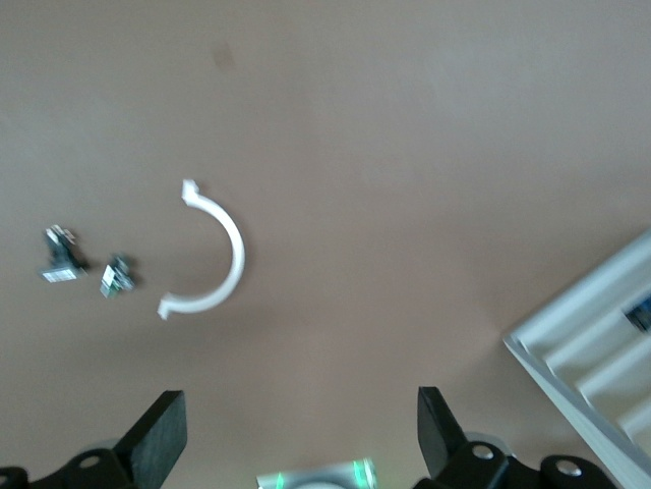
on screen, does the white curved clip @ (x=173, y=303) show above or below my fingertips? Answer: In the photo, the white curved clip @ (x=173, y=303) is above the fingertips.
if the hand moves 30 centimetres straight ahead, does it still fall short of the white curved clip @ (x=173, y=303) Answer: Yes
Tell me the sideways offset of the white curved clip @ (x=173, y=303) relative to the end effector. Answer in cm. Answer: To line the gripper up with the white curved clip @ (x=173, y=303), it needs to move 21.2 centimetres left.
